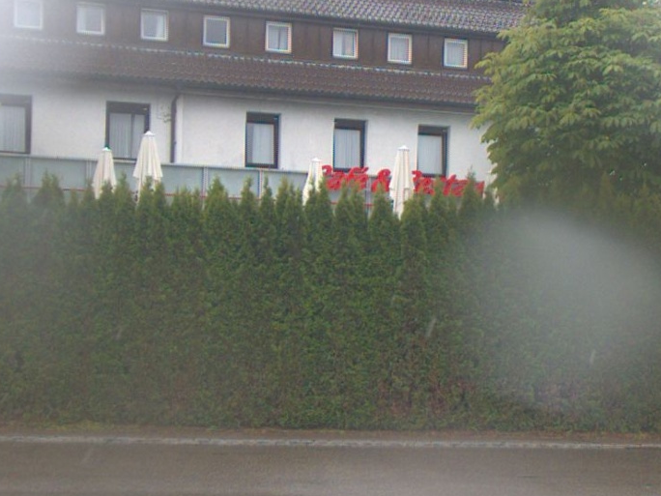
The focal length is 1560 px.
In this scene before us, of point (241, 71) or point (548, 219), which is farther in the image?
point (241, 71)

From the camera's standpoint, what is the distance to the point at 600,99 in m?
21.9

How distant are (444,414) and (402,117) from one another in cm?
2597

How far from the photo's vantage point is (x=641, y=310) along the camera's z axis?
19703 millimetres

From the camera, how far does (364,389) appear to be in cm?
1960

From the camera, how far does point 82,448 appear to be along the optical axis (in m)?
19.5

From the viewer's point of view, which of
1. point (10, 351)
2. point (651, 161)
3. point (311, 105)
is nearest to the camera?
point (10, 351)

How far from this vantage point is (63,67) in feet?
135

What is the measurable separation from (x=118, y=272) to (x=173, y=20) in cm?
2424

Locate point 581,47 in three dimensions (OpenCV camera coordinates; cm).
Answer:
(368, -279, 2292)

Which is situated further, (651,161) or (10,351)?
(651,161)

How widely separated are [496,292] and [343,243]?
2034mm

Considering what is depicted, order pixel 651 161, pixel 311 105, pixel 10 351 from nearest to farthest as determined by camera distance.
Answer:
pixel 10 351 → pixel 651 161 → pixel 311 105

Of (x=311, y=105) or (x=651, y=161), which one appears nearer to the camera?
(x=651, y=161)

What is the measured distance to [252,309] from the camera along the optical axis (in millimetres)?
19562

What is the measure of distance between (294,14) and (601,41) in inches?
888

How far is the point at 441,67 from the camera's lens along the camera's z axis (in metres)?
45.9

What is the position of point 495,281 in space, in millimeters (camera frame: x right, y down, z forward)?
(2094, 407, 19743)

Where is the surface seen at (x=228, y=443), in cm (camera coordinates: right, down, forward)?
(-120, 218, 1830)

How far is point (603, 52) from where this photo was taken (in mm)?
22345

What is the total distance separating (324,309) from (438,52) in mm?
27088

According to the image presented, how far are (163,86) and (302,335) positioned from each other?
75.8 feet

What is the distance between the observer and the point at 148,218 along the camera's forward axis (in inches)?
772
